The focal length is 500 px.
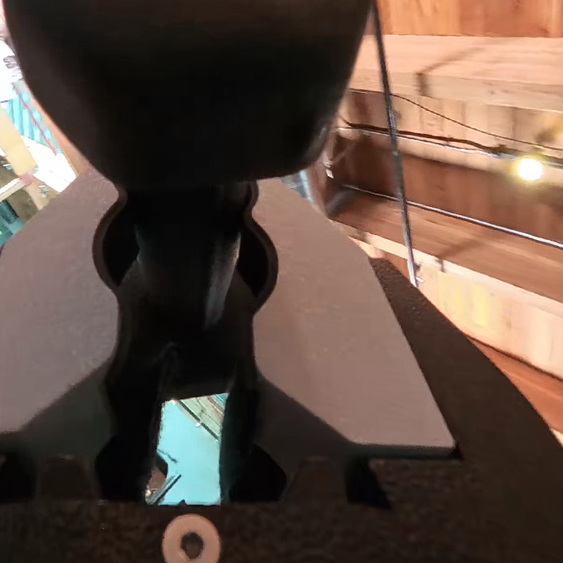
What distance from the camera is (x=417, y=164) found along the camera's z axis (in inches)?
133.73

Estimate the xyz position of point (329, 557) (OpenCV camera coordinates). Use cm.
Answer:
(0.3, 2.6, 5.6)

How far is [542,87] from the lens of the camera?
215.8 centimetres

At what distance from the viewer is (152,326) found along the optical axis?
0.126 meters

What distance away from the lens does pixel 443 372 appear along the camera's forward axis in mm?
81

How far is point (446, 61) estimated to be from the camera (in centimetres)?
244.2

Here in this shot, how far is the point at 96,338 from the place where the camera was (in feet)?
0.245

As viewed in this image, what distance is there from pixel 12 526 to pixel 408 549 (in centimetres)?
4.0

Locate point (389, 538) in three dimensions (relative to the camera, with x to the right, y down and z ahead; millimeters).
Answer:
(10, 25, 59)

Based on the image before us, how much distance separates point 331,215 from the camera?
3814 millimetres

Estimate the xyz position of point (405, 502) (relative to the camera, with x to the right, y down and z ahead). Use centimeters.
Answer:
(1.2, 2.4, 6.6)

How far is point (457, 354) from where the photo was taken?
0.277 ft

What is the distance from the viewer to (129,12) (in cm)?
6.1
